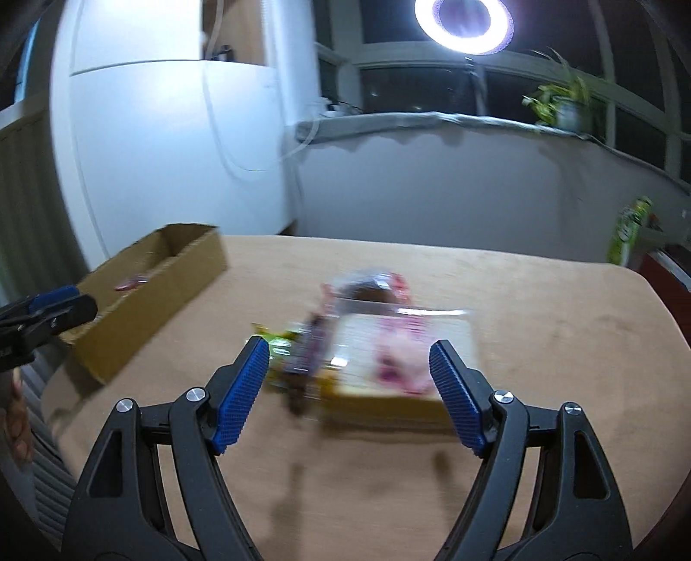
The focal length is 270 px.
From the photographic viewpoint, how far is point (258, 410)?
168 millimetres

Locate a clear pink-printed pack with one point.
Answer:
[401, 345]

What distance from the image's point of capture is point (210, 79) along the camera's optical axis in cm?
41.8

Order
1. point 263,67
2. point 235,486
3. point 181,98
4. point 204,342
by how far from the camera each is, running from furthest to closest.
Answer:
point 263,67 → point 181,98 → point 204,342 → point 235,486

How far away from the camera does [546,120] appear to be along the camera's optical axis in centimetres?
44.1

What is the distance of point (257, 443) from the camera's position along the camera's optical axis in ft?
0.473

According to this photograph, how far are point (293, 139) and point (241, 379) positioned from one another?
792mm

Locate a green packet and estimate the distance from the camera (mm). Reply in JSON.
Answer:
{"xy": [276, 345], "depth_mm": 194}

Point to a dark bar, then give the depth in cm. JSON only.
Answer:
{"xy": [311, 345], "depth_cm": 18.3}

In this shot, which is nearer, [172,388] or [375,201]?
[172,388]

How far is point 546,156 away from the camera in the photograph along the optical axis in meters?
0.525

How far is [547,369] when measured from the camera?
163mm

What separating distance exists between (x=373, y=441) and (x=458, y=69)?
1.571 meters

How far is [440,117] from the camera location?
57.9 cm

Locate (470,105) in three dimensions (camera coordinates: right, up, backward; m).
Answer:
(0.353, 0.475, -0.585)

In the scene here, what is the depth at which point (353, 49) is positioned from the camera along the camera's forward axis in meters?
1.075

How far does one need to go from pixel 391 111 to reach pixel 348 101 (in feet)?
0.786

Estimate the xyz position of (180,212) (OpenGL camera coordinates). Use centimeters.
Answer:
(-32.5, 11.8, -44.1)

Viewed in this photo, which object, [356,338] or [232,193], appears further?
[232,193]

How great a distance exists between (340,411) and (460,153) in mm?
694
